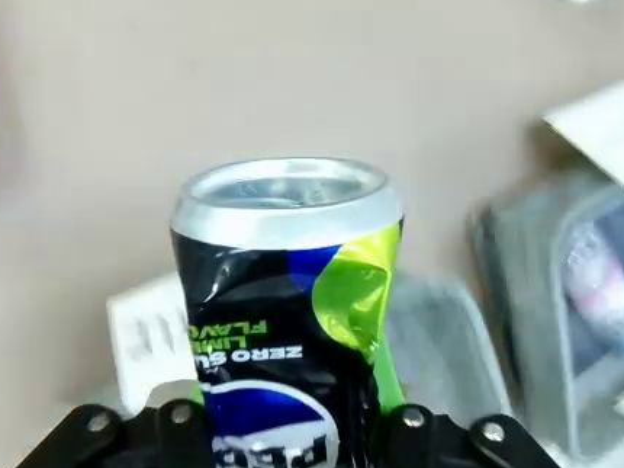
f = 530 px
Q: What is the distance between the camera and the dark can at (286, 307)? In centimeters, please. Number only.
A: 10.1
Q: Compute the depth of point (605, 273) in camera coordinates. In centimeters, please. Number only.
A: 45.3
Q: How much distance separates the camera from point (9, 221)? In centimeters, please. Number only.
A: 31.1
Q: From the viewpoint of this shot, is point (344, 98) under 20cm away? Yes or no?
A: no
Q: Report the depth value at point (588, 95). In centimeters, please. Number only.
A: 44.8
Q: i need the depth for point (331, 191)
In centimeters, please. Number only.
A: 11.0
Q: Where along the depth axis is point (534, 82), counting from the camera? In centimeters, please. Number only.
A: 42.7
